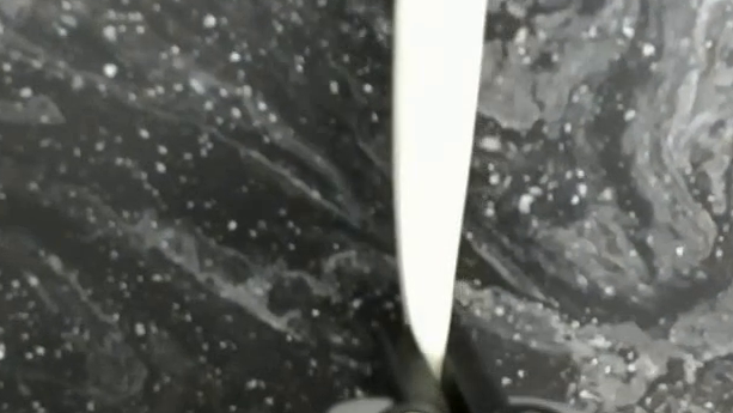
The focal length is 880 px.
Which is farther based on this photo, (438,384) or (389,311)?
(389,311)

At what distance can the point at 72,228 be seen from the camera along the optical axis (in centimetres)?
15.8

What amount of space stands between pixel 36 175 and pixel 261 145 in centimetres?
4.1

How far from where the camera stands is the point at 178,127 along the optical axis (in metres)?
0.155

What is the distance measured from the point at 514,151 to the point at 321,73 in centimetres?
3.9

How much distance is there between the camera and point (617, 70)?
0.165 meters

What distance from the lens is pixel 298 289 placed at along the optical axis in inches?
6.61

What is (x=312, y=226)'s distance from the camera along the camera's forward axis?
0.540ft

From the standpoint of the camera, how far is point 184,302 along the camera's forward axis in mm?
165

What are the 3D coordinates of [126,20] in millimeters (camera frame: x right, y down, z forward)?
(-41, -31, 149)

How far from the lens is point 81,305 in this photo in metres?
0.163

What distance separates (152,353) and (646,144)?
101mm

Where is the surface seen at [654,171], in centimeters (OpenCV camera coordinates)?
(5.2, -0.6, 17.1)

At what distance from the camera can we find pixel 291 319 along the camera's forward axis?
0.169 metres

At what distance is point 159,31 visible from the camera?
0.493 ft

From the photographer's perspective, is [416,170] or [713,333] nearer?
[416,170]

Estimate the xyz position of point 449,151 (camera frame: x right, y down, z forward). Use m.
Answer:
(0.013, -0.009, 0.152)

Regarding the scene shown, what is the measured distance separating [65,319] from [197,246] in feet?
0.098

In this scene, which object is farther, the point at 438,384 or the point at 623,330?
the point at 623,330

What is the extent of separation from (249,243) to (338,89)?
3.3cm

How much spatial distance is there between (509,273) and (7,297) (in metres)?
0.097
